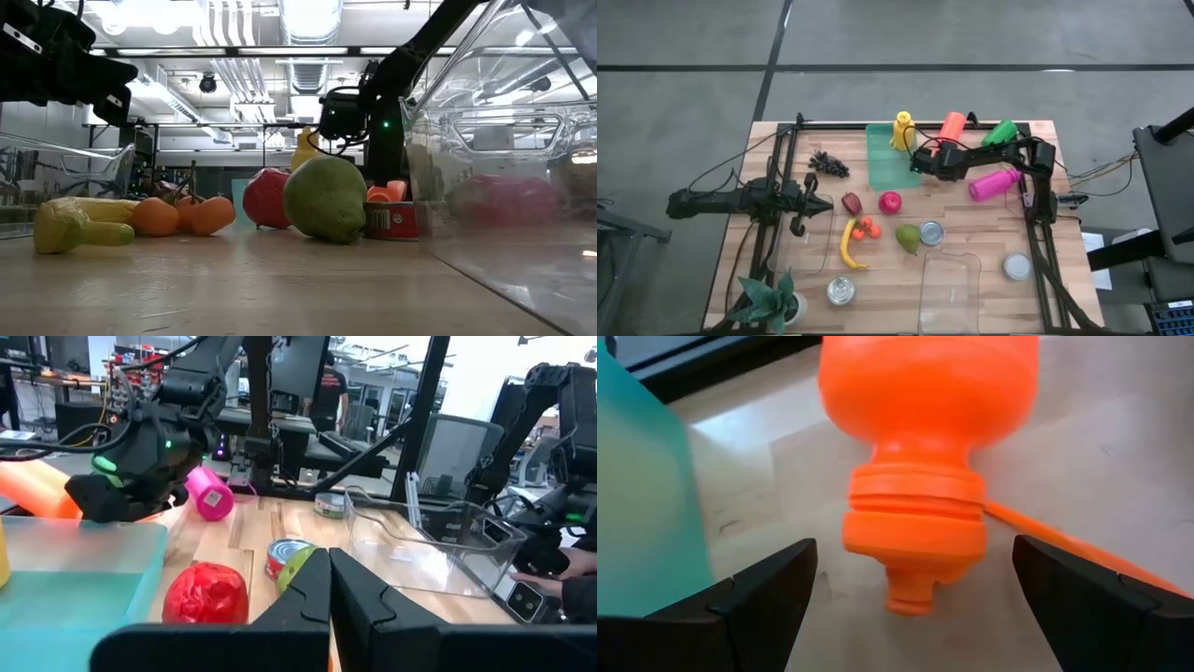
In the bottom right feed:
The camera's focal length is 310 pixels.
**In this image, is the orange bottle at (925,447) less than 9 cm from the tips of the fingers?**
Yes.

